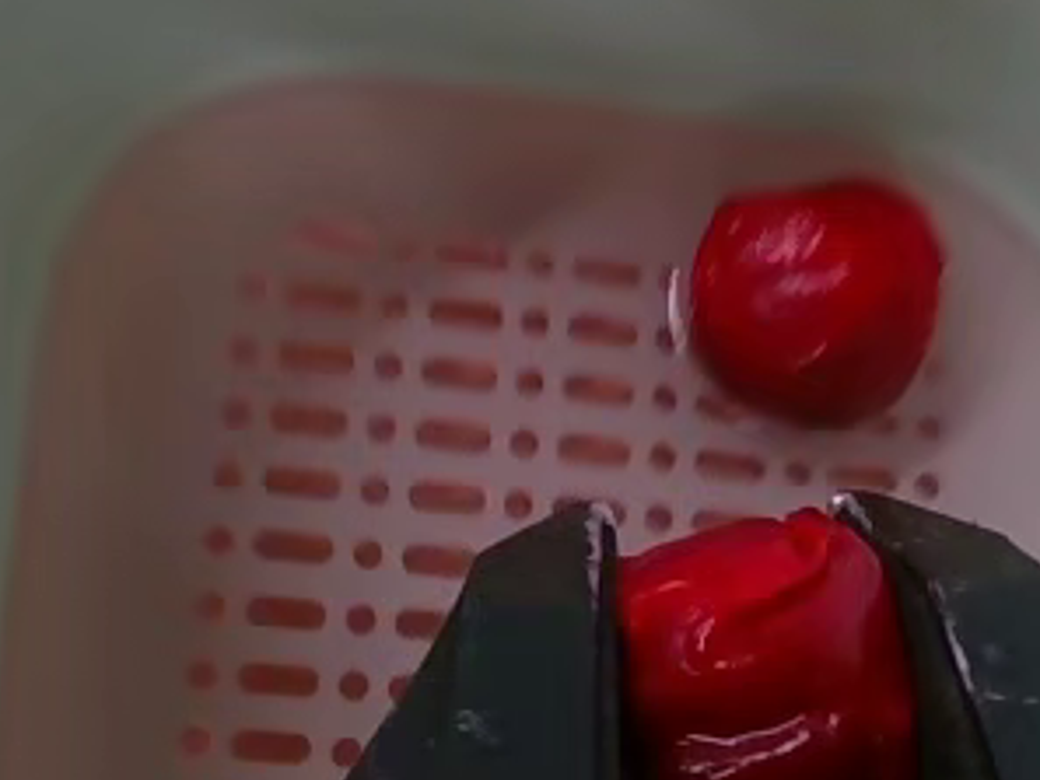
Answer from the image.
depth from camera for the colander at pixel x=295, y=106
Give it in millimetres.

184 mm

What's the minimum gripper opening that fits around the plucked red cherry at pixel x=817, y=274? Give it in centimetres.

3.1 cm

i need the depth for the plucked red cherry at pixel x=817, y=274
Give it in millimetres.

170 mm

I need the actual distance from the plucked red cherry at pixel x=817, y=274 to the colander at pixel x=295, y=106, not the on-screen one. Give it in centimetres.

7.3 cm

